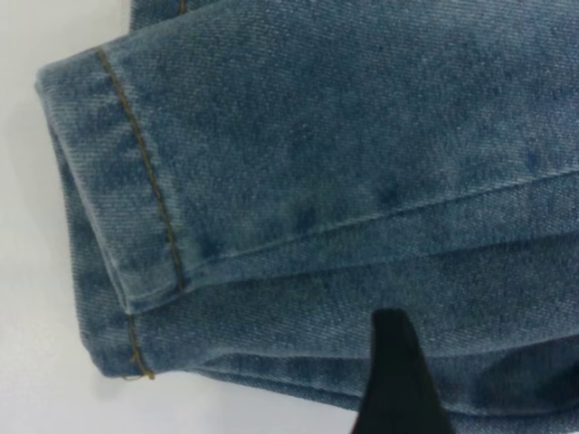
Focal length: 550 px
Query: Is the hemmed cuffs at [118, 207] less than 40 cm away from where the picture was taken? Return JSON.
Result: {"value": true}
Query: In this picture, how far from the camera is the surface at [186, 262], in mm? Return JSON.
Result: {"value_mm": 144}
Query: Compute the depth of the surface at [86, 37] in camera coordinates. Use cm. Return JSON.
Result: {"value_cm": 16.8}
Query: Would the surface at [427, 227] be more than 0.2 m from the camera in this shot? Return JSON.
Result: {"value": false}
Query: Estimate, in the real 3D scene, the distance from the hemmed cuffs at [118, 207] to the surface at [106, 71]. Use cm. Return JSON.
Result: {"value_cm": 3.5}
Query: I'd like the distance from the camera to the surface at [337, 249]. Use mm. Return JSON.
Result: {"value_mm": 140}
